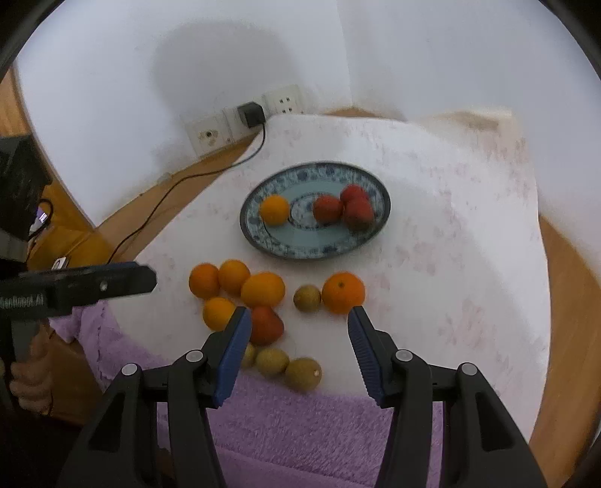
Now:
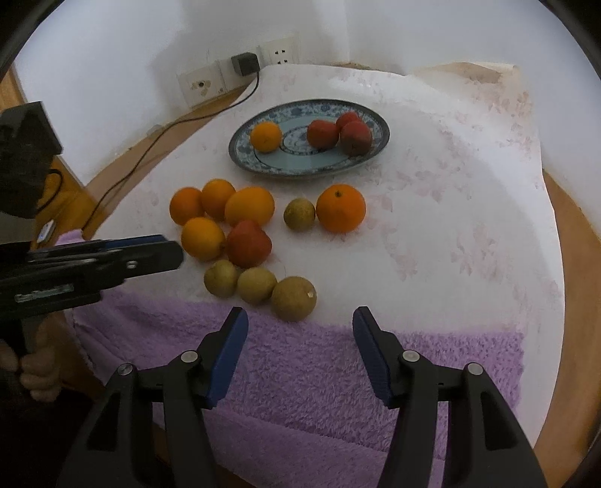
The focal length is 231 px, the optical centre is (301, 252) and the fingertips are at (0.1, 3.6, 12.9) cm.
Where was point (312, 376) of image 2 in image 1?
[318, 433]
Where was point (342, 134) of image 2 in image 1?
[346, 211]
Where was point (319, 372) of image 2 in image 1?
[323, 429]
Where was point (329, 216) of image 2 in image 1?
[333, 303]
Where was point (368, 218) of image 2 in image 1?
[368, 299]
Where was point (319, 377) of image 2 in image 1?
[323, 434]
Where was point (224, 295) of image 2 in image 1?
[244, 366]
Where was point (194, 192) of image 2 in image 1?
[212, 268]
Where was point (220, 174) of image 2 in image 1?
[234, 248]
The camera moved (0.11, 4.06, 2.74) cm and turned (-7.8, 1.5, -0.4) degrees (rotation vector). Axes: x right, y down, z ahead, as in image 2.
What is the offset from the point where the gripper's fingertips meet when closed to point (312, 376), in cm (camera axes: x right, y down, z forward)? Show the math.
Match in image 1: (318, 433)
Lens distortion: too large to triangulate
Depth ≈ 11.5 cm
Right of the camera ≈ 0.6 cm
Down from the camera ≈ 6.8 cm
Offset = (right, down, depth) − fingertips = (0.6, 6.8, 11.5) − (0.1, 3.6, 12.9) = (0.5, 3.2, -1.4) cm
Between the fingers? no
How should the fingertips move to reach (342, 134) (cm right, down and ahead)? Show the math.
Match in image 1: (346, 211)
Lens distortion: too large to triangulate
Depth ≈ 19.4 cm
Right of the camera ≈ 3.9 cm
Down from the camera ≈ -11.1 cm
Offset = (right, down, depth) − fingertips = (3.9, -11.1, 19.4) − (0.1, 3.6, 12.9) = (3.8, -14.7, 6.5) cm
Between the fingers? no
